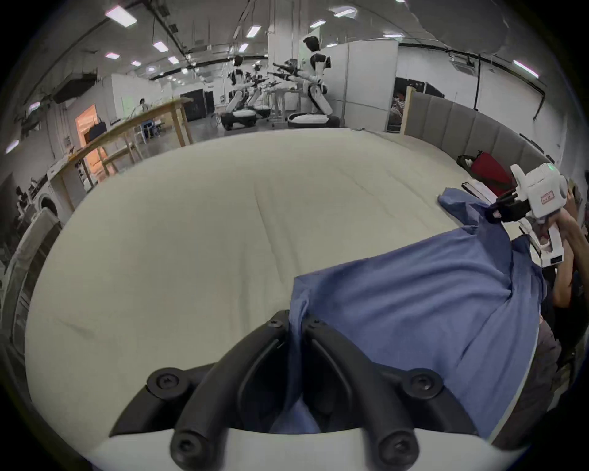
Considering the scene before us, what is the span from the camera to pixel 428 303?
14.9cm

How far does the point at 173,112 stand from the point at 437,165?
1.83 metres

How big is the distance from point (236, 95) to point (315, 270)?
3.71 meters

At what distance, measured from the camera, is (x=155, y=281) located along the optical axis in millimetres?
175

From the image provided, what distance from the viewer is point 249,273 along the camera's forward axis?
193 mm

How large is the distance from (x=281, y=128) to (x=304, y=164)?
2.98 m

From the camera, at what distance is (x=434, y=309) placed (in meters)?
0.14

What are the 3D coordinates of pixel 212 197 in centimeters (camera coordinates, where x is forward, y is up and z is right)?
(30.9, 7.5, -16.0)

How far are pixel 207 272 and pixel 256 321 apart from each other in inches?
3.49

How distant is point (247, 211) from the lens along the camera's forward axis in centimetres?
27.4

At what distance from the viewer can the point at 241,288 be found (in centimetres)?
17.9

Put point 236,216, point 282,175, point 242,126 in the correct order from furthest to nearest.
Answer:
1. point 242,126
2. point 282,175
3. point 236,216

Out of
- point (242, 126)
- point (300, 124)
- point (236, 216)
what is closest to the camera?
point (236, 216)

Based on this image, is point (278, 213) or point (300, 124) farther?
point (300, 124)

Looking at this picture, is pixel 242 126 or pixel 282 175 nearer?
pixel 282 175

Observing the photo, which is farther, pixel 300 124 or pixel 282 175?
pixel 300 124

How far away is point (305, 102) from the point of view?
3.37m

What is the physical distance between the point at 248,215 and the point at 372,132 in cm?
98.8

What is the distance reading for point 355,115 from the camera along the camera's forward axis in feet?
8.16

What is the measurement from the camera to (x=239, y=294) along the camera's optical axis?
0.17 metres

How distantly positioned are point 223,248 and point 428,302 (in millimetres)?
262

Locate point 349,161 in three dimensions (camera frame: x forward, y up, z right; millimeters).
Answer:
(446, 210, 155)

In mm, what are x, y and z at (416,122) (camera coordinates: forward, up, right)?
(800, 754, 808)
